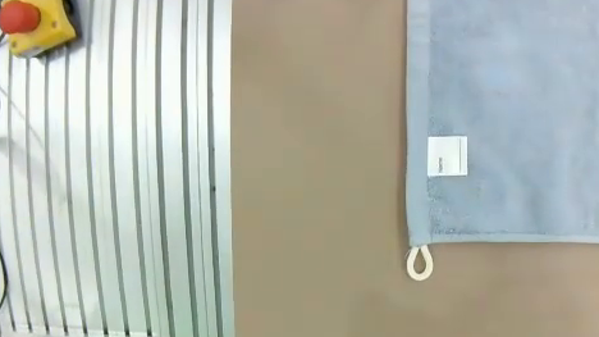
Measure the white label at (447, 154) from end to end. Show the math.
Real size ~ 3.2 cm
Edge pixels: (447, 136), (447, 176)
Size in the image = 176 - 136 = 40 px
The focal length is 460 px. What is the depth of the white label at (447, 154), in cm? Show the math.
Depth = focal length * real size / size in the image = 460 * 3.2 / 40 = 36.8 cm
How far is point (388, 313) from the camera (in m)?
0.383
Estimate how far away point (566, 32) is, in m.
0.333
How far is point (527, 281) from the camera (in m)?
0.377
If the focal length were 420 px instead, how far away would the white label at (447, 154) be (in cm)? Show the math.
Depth = focal length * real size / size in the image = 420 * 3.2 / 40 = 33.6 cm
